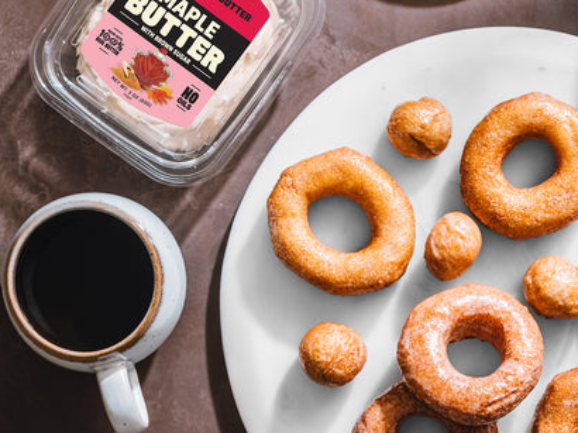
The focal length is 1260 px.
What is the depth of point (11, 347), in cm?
66.0
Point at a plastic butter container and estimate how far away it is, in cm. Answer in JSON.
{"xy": [178, 31], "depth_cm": 62.8}
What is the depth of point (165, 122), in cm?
63.0
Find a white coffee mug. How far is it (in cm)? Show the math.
Position in the image: (96, 292)
Endpoints: (71, 196), (136, 430)
Size in pixels = √((136 - 71)² + (430 - 196)²) = 243 px
Actual size ≈ 11.8 cm
Depth = focal length · actual size / size in pixels = 1260 · 11.8 / 243 = 61.2 cm
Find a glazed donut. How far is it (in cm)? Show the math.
Position in the image: (364, 193)
Endpoints: (282, 174), (403, 271)
Size in pixels = √((403 - 282)² + (271 - 174)²) = 155 px
Actual size ≈ 7.7 cm
Depth = focal length · actual size / size in pixels = 1260 · 7.7 / 155 = 62.6 cm
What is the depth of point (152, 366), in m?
0.655
